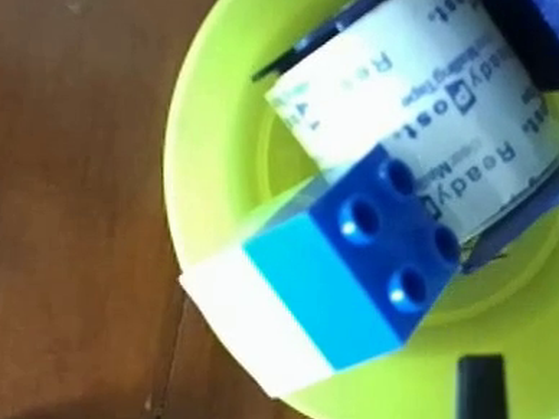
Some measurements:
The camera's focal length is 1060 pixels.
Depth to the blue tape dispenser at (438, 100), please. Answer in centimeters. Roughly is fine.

About 22 cm.

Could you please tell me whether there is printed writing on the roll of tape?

Yes, the roll of tape has printed writing on it.

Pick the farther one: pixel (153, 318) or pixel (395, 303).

Pixel (153, 318).

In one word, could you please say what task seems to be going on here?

Tidying

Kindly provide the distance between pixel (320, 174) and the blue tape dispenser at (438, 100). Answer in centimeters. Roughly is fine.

About 3 cm.

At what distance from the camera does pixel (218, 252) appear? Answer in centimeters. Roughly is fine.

About 22 cm.

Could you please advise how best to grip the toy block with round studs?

Please grip it firmly by two opposite flat sides, keeping the jaws off the round studs.

